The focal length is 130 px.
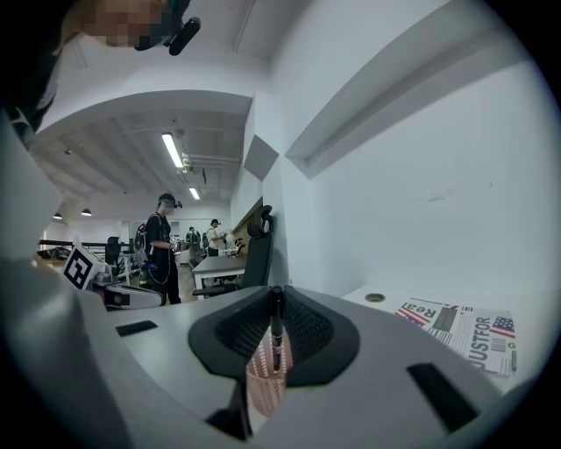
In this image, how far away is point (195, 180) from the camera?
3553mm

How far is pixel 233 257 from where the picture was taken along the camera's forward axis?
182.9 cm

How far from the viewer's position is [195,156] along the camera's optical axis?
2.471 m

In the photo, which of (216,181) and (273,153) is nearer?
(273,153)

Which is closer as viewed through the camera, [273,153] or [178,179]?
[273,153]

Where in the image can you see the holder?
[264, 387]

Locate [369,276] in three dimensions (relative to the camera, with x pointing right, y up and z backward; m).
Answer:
(0.359, -0.219, -0.457)

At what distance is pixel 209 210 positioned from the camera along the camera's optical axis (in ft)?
16.686

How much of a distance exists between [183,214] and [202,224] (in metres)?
0.914

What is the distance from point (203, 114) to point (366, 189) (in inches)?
109.74

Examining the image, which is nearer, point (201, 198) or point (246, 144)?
point (246, 144)

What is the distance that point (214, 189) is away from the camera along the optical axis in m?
4.685

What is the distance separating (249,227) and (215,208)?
4.978m

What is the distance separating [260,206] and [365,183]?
1367mm

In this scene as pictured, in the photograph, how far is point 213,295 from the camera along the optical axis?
33.87 inches

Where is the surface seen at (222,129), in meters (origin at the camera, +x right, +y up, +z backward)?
(-1.152, 1.836, -2.164)

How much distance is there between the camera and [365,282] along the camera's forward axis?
0.473m

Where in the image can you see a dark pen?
(278, 329)

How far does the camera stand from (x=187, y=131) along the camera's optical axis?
2026mm
